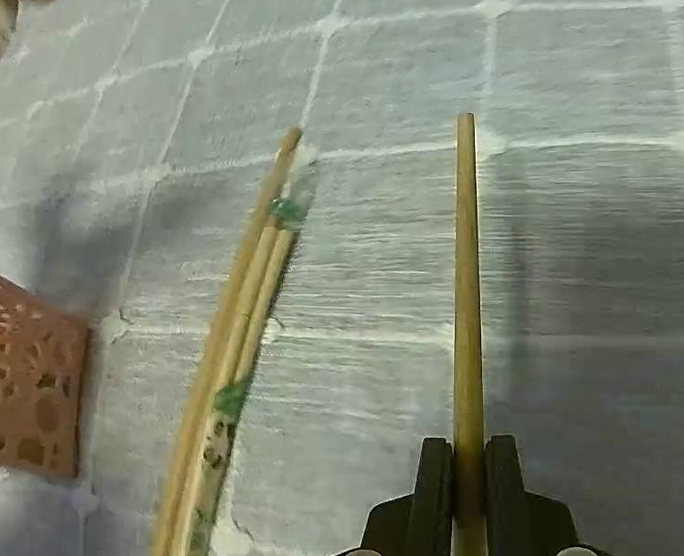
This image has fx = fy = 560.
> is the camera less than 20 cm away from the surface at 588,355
yes
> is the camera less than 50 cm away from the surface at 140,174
yes
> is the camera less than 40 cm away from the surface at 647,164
yes
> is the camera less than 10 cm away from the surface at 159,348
no
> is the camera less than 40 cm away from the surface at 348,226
yes
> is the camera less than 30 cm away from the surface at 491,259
yes
